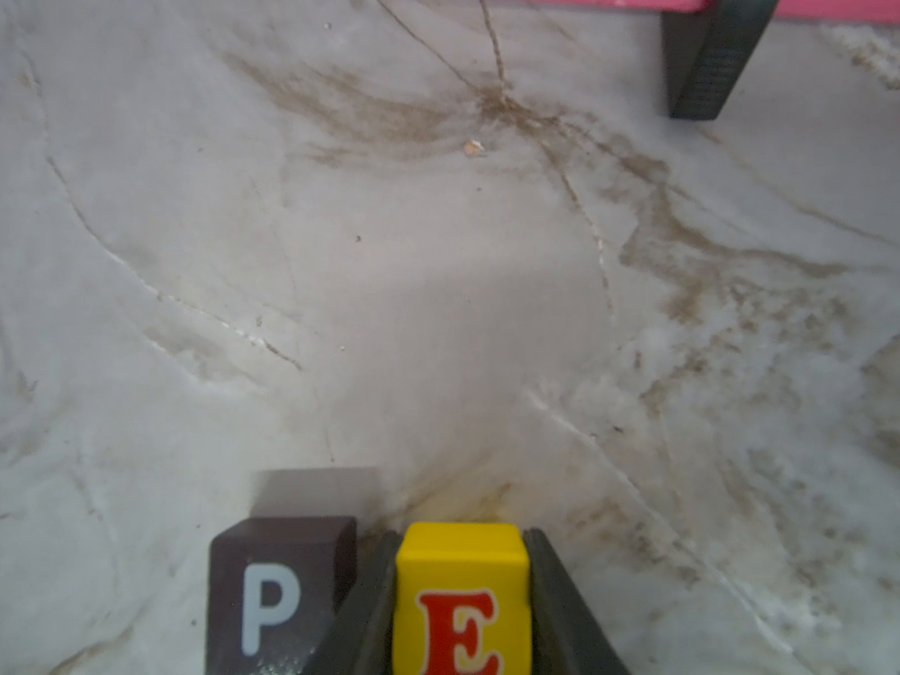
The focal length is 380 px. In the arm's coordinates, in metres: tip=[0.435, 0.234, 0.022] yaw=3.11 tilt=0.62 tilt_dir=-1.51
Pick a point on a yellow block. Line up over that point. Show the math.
Yellow block: pixel (462, 615)
Where the gripper would land: (466, 551)
Offset right in the image ≈ 0.000 m
Offset up in the image ≈ -0.006 m
Image right, in the arm's axes = (cos(yaw), sin(yaw)) = (cos(3.11), sin(3.11)) = (-1.000, 0.032)
Image up, in the arm's axes = (-sin(yaw), cos(yaw)) = (-0.032, -1.000)
Move = offset right × image right + offset up × image up = 0.000 × (-1.000, 0.032) + (-0.006) × (-0.032, -1.000) = (0.000, 0.006) m
Goal = tip + move = (0.435, 0.234) + (0.000, 0.006) = (0.435, 0.240) m
Distance to move = √(0.000² + 0.006²) = 0.006 m
Lined up to begin with (within 0.02 m)? 0.006 < 0.02, so yes
